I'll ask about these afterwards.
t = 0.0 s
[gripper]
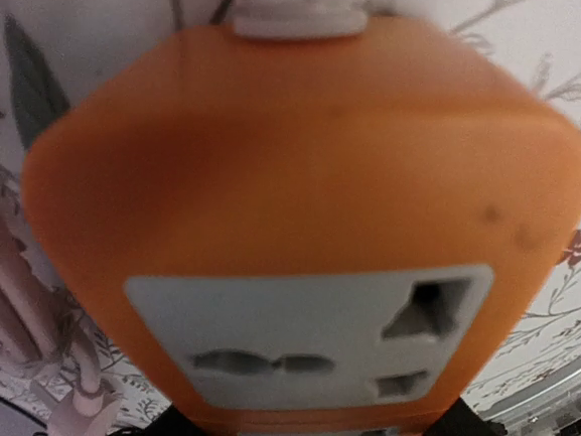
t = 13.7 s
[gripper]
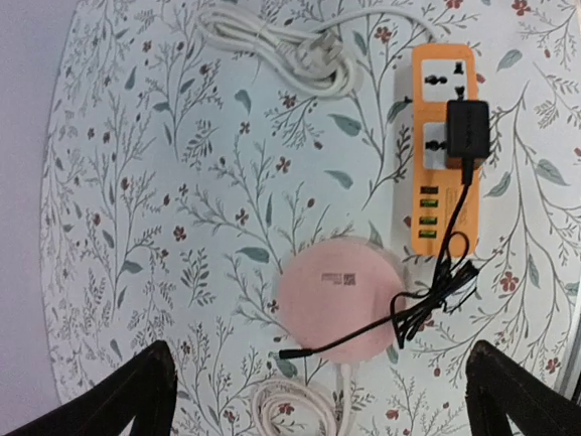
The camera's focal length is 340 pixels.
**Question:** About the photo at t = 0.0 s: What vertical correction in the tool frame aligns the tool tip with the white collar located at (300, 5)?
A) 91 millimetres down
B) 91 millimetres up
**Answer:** B

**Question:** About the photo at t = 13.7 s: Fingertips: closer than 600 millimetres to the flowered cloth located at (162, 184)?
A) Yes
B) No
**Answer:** A

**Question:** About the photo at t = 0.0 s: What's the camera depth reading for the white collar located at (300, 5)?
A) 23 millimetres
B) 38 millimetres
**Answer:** B

